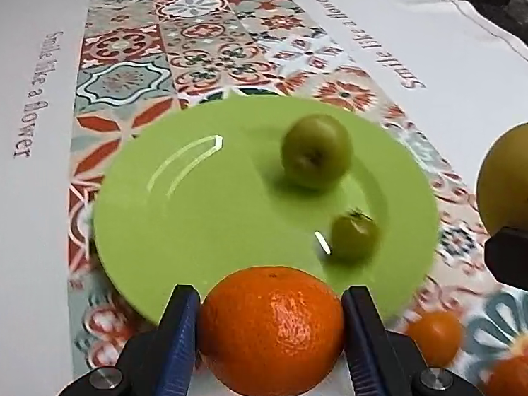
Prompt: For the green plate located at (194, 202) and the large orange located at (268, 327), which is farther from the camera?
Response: The green plate

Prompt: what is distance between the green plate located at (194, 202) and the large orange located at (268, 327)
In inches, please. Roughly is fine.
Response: About 8 inches

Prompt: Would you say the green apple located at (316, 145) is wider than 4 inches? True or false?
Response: False

